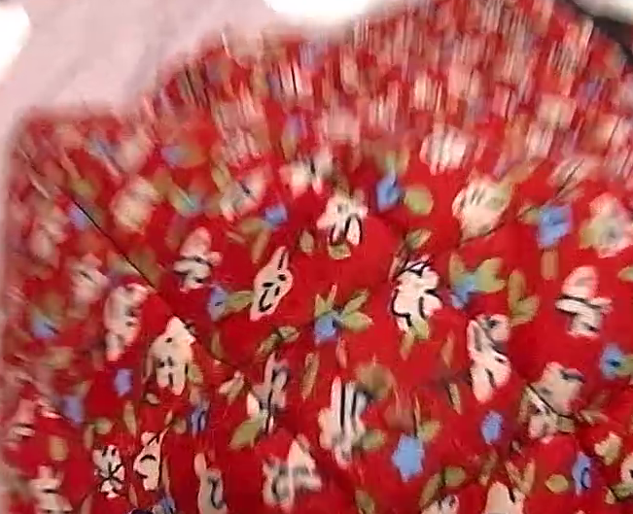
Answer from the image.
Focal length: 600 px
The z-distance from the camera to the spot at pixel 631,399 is 10.8 cm.
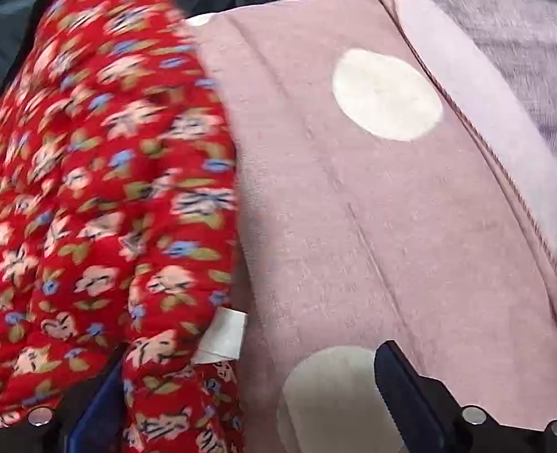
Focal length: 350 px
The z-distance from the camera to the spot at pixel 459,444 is 6.4 cm.
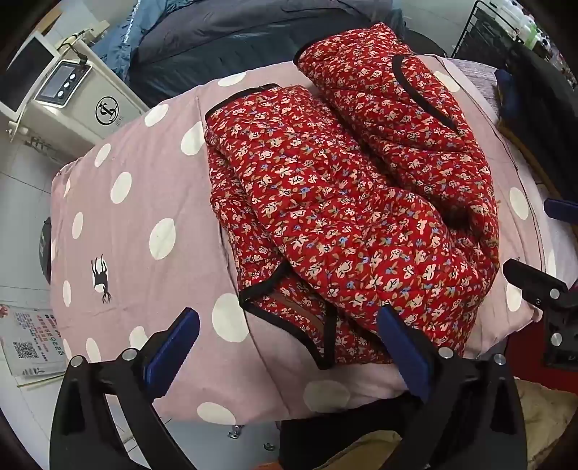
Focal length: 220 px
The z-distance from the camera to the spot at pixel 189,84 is 87.9 cm.
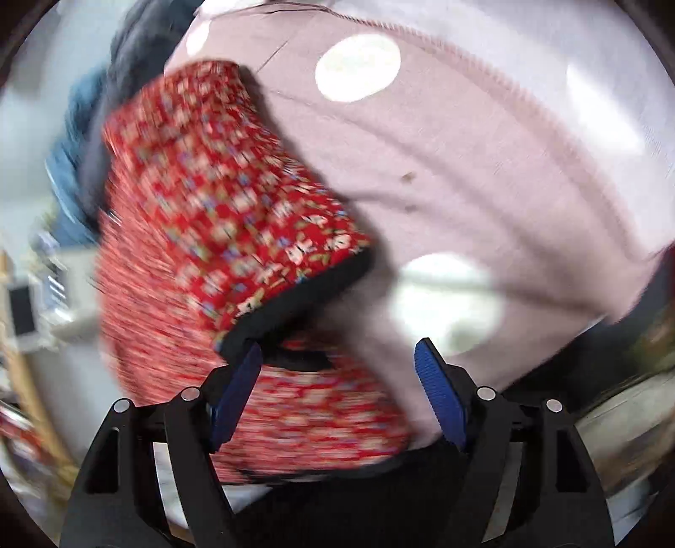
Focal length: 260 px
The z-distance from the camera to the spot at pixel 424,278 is 17.5 cm.
